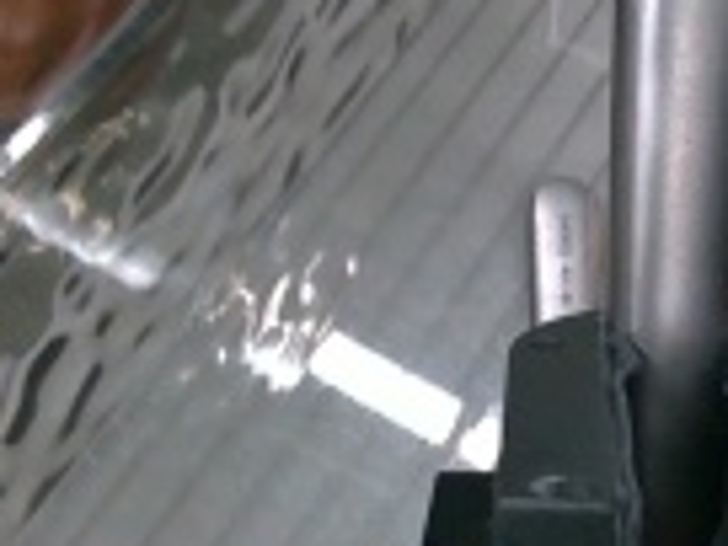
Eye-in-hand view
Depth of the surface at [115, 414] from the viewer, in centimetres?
Looks like 21.1 centimetres.
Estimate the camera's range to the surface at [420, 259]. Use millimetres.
It's about 220 millimetres away.
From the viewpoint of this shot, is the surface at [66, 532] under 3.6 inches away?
Nope.
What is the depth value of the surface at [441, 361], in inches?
It's 8.3 inches away.
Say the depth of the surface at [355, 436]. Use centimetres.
That's 20.6 centimetres.
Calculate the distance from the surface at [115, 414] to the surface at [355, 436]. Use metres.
The distance is about 0.042 metres.
